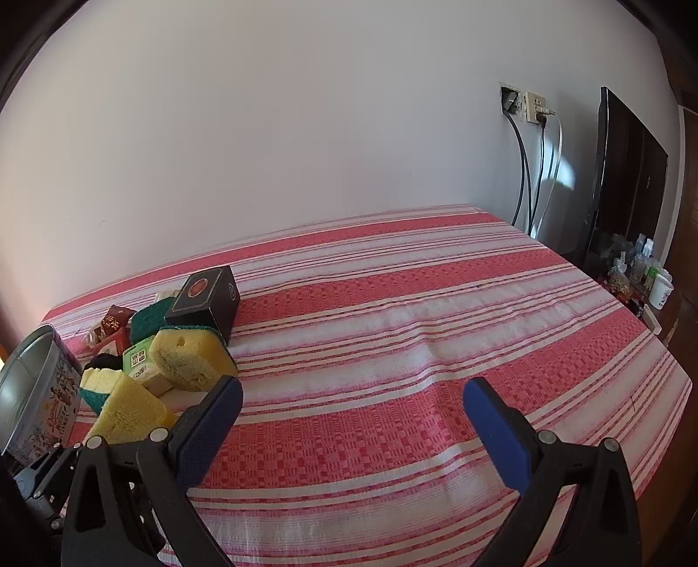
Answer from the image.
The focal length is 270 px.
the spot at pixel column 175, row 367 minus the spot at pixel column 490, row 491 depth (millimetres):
67
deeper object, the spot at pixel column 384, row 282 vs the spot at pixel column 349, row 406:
spot at pixel column 384, row 282
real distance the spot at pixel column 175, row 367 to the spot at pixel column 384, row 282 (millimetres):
246
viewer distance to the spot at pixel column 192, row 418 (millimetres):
74
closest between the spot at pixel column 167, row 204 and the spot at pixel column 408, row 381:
spot at pixel column 408, row 381
